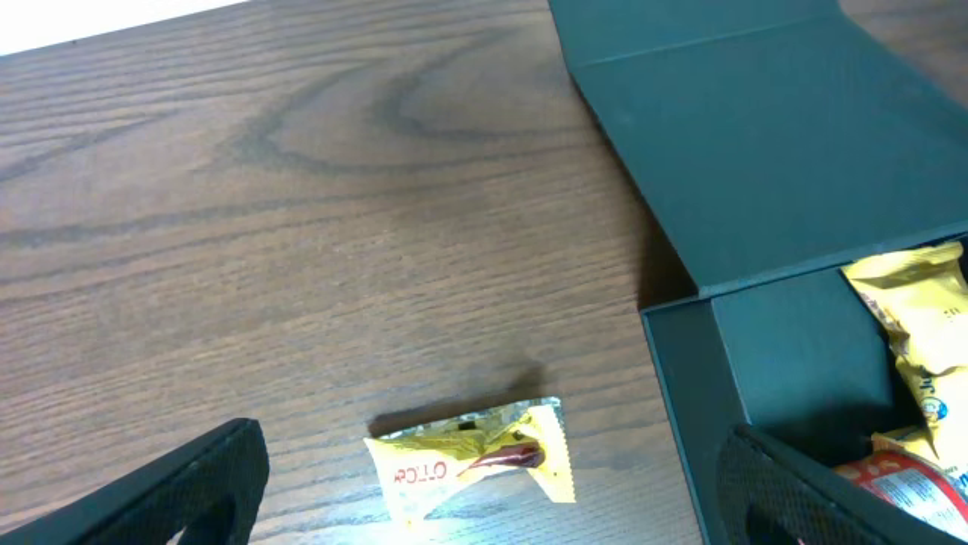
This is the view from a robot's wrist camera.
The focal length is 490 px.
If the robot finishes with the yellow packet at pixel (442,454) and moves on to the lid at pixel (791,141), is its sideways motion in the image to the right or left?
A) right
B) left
A
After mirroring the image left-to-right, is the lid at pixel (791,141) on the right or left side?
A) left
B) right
A
